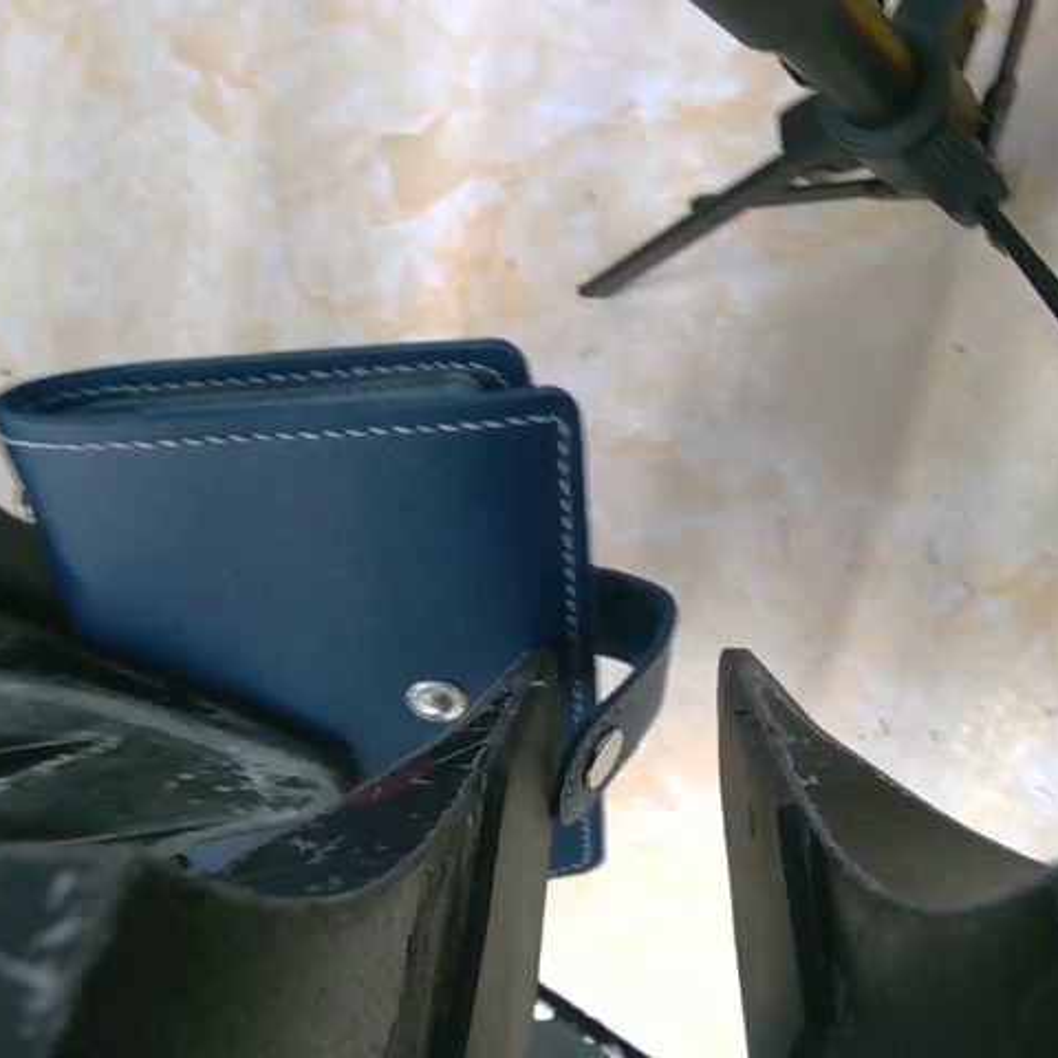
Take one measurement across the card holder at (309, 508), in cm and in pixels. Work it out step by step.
Actual span ≈ 9.7 cm
Opposite edges: (53, 377), (664, 672)
Apparent span = √((664 - 53)² + (672 - 377)²) = 678 px
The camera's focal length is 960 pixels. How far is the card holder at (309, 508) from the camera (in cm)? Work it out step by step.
Depth = focal length · actual span / apparent span = 960 · 9.7 / 678 = 13.7 cm
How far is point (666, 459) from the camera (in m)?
0.27
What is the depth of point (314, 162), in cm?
33.1
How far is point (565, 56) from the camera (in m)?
0.28
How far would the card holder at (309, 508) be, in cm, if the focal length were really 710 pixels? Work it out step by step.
Depth = focal length · actual span / apparent span = 710 · 9.7 / 678 = 10.2 cm
